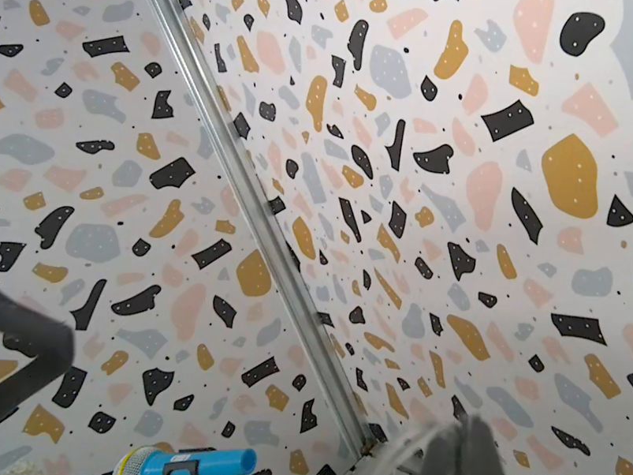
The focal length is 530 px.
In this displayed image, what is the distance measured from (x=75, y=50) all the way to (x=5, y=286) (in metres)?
0.302

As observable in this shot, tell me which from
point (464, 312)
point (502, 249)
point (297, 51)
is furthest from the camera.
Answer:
point (297, 51)

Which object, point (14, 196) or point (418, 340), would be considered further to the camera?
point (14, 196)

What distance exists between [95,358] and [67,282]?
0.100 meters

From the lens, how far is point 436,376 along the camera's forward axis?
684 millimetres

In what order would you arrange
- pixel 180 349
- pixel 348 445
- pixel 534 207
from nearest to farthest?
pixel 534 207, pixel 180 349, pixel 348 445

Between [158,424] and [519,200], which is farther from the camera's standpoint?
[158,424]

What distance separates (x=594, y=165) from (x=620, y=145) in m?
0.028

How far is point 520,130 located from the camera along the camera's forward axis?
0.408 meters

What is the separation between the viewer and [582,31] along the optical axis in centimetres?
32.4

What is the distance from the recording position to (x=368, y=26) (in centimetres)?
51.8

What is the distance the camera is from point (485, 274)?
0.522 meters

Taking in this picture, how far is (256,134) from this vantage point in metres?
0.825

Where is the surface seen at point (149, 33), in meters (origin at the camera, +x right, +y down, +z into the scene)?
(-0.241, -0.292, 0.864)

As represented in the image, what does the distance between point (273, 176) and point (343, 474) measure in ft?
1.520

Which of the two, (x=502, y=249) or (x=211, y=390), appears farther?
(x=211, y=390)

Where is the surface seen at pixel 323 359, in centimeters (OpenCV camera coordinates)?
(2.4, 17.6, 91.1)

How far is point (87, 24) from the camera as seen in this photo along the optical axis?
2.750 feet

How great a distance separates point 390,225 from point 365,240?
2.69 inches

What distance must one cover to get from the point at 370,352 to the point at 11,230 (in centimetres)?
48.4

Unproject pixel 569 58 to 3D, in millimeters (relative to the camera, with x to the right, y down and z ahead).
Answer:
(181, -119, 341)

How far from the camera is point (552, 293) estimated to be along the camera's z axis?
1.493 feet

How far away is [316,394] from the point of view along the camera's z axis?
3.058ft
